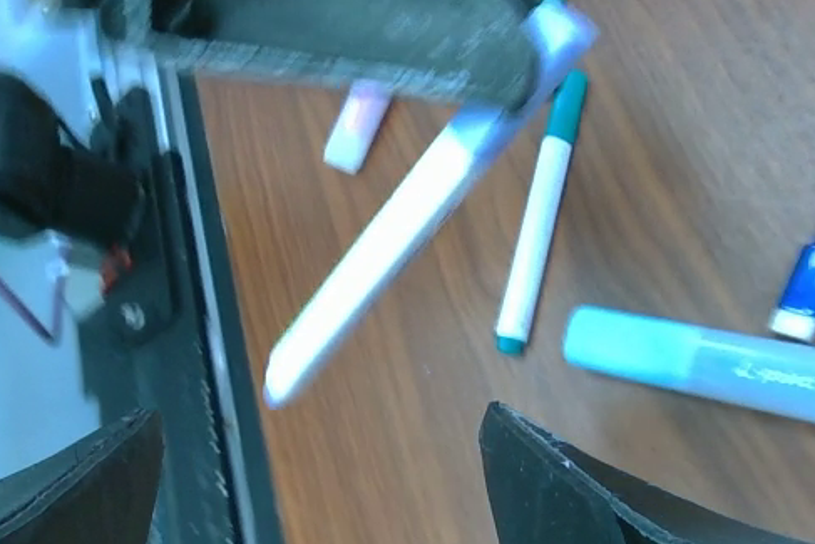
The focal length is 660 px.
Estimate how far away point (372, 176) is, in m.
0.349
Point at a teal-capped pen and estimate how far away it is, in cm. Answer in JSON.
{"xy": [539, 213], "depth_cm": 27.7}
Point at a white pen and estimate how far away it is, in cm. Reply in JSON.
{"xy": [397, 246], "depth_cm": 14.9}
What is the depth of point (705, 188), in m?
0.245
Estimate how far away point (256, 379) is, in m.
0.382
